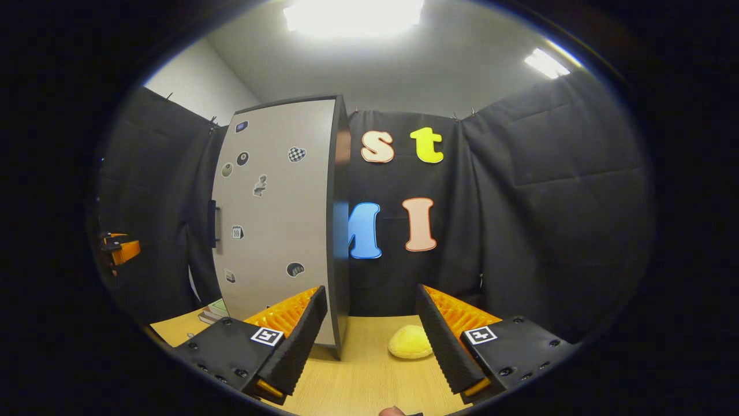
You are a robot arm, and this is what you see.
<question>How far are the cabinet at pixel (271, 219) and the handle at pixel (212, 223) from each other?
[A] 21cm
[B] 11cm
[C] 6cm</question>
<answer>A</answer>
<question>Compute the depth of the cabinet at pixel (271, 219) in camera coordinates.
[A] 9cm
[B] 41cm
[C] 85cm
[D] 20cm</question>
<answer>B</answer>
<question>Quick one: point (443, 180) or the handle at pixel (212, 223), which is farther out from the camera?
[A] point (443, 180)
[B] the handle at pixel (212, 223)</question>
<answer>A</answer>
